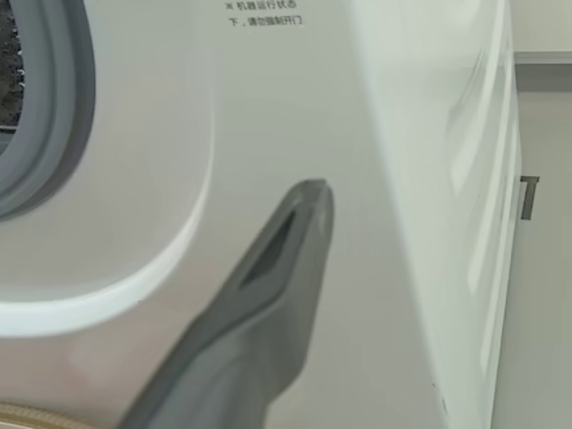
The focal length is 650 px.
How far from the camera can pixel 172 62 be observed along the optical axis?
305 mm

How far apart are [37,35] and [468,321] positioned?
12.21 inches

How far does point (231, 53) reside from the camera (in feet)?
0.880

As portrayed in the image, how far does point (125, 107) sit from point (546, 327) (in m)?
0.482

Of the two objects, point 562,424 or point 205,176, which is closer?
point 205,176

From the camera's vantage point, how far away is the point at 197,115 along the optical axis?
0.316 meters

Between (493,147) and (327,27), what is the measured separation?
0.332 metres

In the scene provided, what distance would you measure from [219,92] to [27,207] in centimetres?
18.2

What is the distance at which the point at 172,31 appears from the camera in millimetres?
294

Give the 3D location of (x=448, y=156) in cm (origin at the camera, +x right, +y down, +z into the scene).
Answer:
(9.5, -3.6, 38.1)

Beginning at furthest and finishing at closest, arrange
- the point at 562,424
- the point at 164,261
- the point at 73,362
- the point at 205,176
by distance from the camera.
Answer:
the point at 562,424, the point at 73,362, the point at 164,261, the point at 205,176

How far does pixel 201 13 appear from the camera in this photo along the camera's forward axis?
0.260m

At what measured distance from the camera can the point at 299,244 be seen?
0.096m

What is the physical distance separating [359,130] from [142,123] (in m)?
0.119

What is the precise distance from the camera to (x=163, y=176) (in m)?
0.356

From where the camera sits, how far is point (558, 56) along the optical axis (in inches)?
34.09

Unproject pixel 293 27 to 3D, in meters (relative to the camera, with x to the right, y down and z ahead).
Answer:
(0.002, -0.073, 0.251)

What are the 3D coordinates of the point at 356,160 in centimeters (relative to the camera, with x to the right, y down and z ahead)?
(3.0, -2.5, 28.4)

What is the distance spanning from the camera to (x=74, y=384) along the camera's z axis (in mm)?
497

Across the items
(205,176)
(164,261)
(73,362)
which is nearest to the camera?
(205,176)

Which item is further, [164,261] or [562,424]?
[562,424]

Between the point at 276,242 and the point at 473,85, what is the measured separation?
384mm
